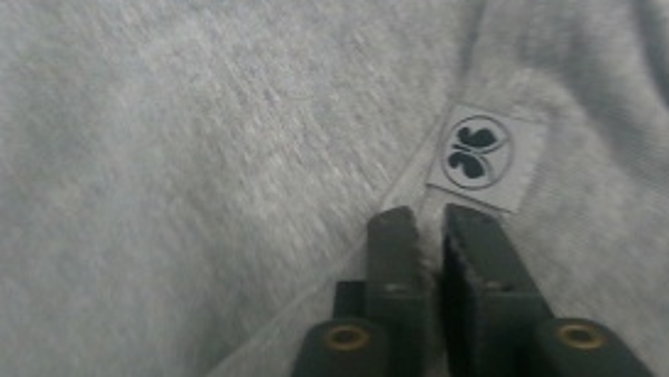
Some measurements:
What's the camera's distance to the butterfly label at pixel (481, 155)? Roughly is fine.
5 in
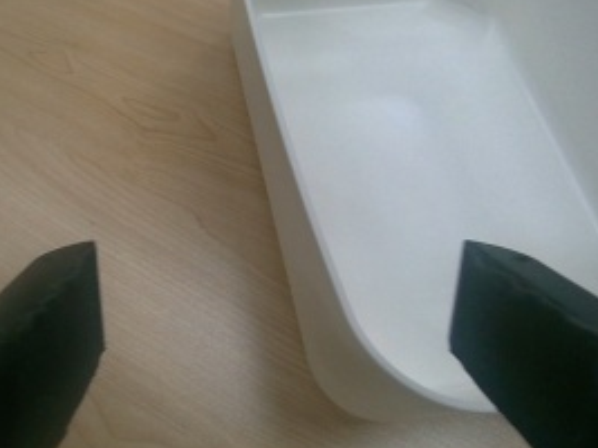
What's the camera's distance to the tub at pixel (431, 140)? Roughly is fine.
12 in
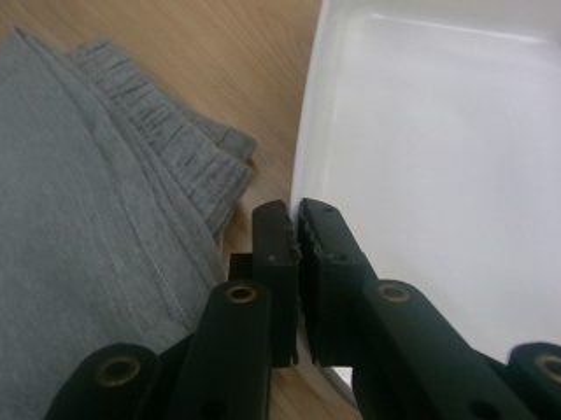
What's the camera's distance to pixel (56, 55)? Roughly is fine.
10 in
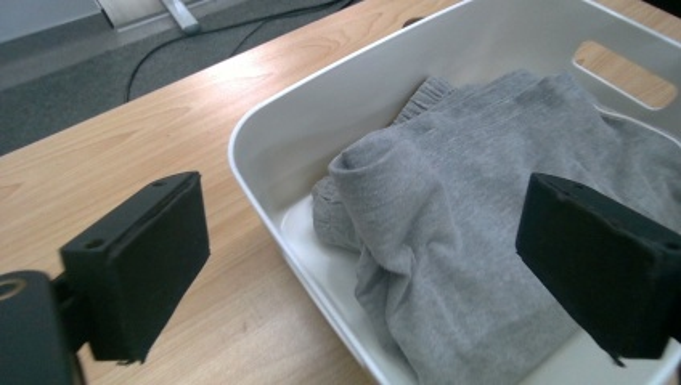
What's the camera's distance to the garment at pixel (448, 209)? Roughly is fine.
8 in
